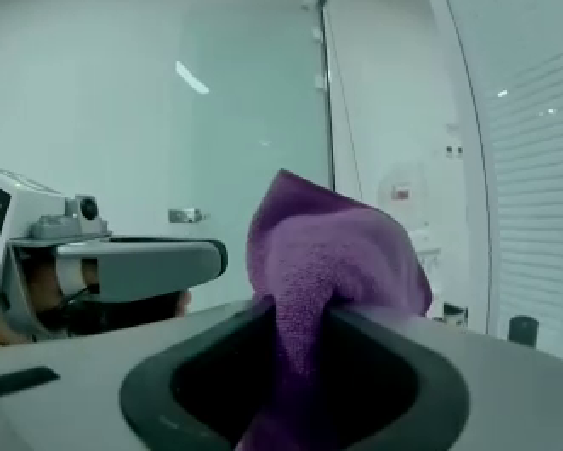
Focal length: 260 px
Question: Give me the direct distance from the surface at column 439, row 135 to the cloth @ column 318, row 281.
Answer: 227 cm

Question: Give me the direct distance from the surface at column 240, row 223 to the surface at column 143, row 150.
Answer: 81 cm

Question: Give me the direct distance from the surface at column 94, row 11 to the surface at column 199, row 196.
Answer: 174 cm

Question: Give me the direct distance from the surface at column 373, row 38 to the surface at column 211, row 262.
Answer: 230 cm

